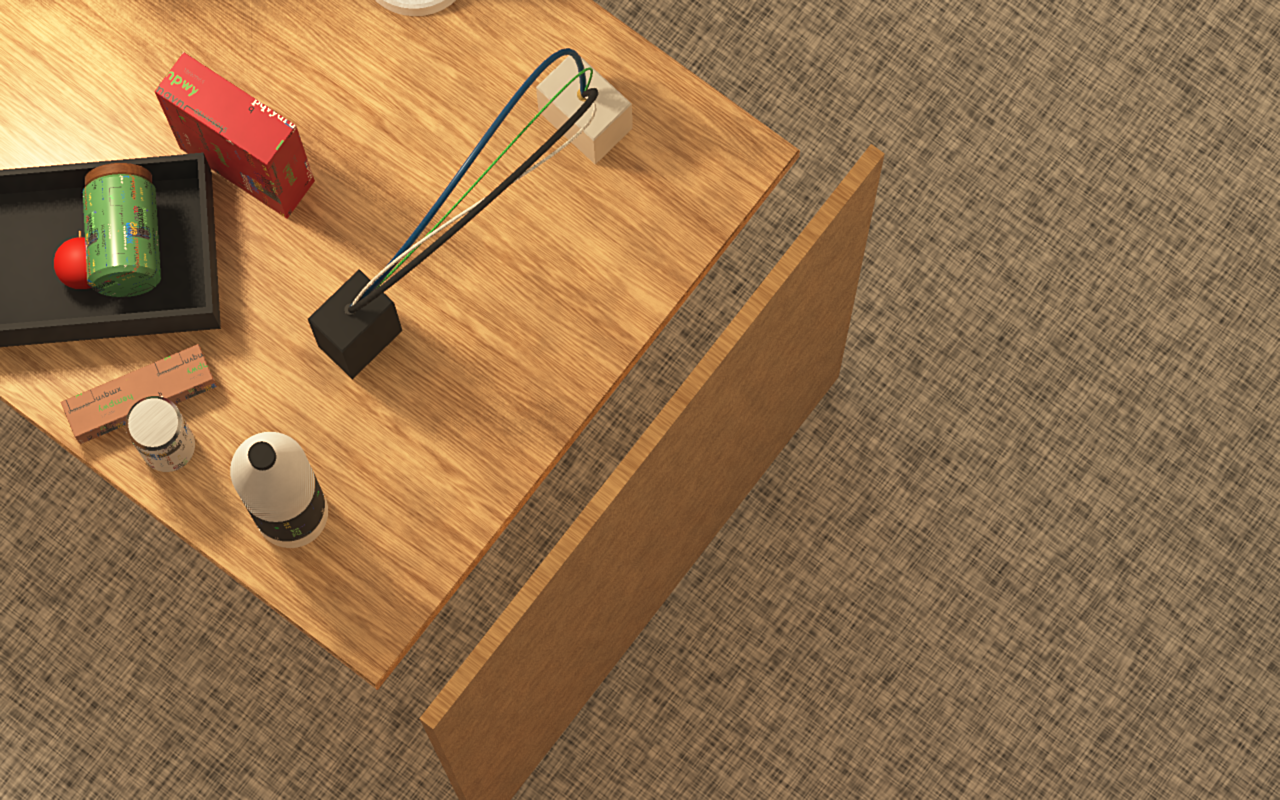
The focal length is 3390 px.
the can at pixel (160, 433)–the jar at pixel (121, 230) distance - 0.25 m.
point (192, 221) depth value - 4.12 m.
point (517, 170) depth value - 3.82 m.
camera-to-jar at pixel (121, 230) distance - 3.99 m.
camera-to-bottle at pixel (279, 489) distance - 3.79 m.
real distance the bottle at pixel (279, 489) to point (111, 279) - 0.39 m.
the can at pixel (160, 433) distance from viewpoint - 3.94 m.
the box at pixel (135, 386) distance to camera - 4.04 m.
